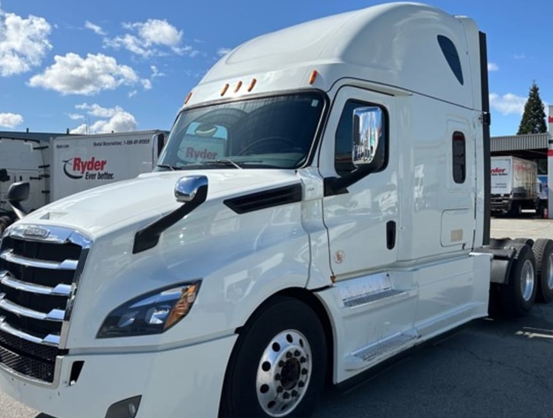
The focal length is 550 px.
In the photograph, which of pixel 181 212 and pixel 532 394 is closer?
pixel 181 212

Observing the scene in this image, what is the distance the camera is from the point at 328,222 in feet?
13.5

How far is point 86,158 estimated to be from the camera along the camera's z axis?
19267mm

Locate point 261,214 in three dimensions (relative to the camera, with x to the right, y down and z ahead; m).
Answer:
(-0.10, 0.03, 3.67)

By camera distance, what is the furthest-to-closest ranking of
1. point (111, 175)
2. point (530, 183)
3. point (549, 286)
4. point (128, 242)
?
1. point (530, 183)
2. point (111, 175)
3. point (549, 286)
4. point (128, 242)

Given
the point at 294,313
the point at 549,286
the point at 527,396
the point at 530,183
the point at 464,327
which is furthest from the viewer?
the point at 530,183

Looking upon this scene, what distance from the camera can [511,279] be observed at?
22.8ft

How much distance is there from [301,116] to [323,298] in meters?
1.40

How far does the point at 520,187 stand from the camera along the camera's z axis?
3173cm

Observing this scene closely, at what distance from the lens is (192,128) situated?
4.99m

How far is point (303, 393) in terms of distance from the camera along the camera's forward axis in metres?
3.88

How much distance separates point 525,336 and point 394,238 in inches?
111

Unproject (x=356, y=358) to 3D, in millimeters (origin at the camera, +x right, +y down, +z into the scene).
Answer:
(619, 1159, 4215)

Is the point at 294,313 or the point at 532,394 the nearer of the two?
the point at 294,313

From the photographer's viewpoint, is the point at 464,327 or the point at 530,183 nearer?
the point at 464,327

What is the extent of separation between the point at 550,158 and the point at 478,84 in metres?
27.6

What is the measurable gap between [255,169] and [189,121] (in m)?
1.22

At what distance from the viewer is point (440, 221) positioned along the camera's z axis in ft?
18.2

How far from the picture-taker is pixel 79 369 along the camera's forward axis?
310 cm

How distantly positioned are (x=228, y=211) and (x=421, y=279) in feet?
7.86

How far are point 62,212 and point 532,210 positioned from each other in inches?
1656

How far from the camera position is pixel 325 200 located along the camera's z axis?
4094 mm

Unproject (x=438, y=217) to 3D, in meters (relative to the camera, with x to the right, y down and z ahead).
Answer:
(1.65, 0.09, 5.49)
